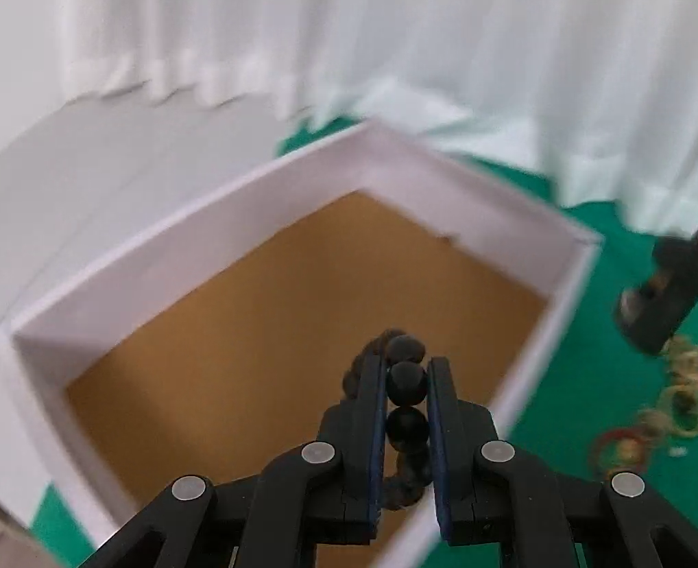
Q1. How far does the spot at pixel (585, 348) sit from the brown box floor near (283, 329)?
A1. About 31.6 cm.

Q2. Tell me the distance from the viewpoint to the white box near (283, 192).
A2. About 42.2 cm.

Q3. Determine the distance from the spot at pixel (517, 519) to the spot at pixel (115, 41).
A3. About 93.9 cm.

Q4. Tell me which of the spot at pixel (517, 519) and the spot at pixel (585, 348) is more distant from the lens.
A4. The spot at pixel (585, 348).

